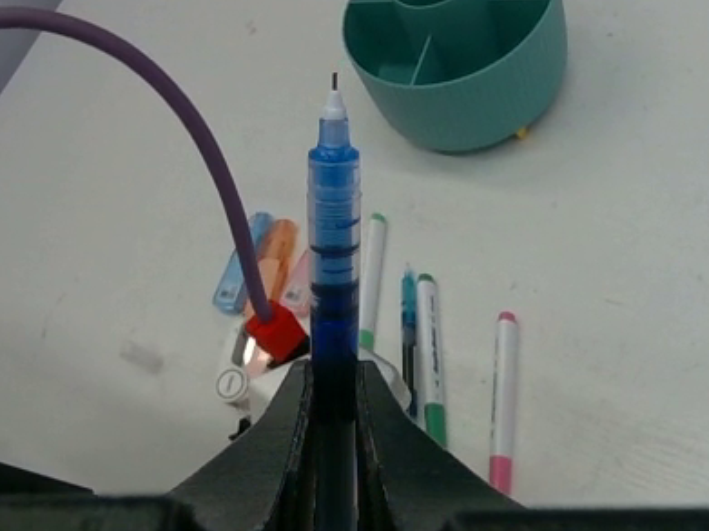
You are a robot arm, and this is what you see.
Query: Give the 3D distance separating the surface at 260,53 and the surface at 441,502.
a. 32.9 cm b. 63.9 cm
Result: b.
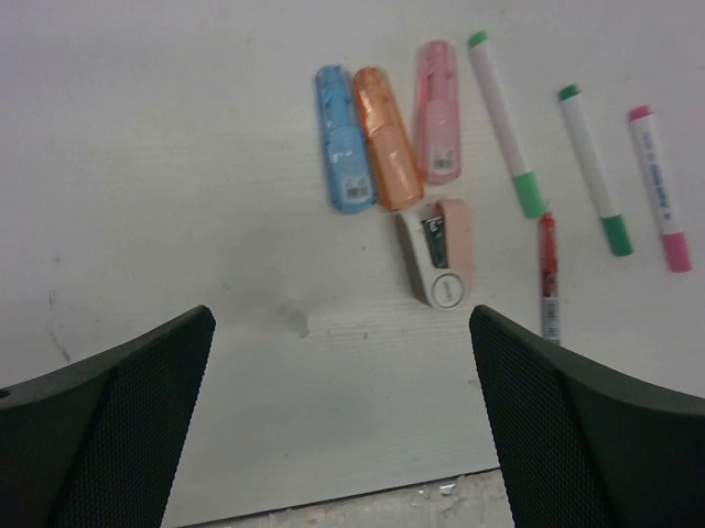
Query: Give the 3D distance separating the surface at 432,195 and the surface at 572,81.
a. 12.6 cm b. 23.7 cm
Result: a.
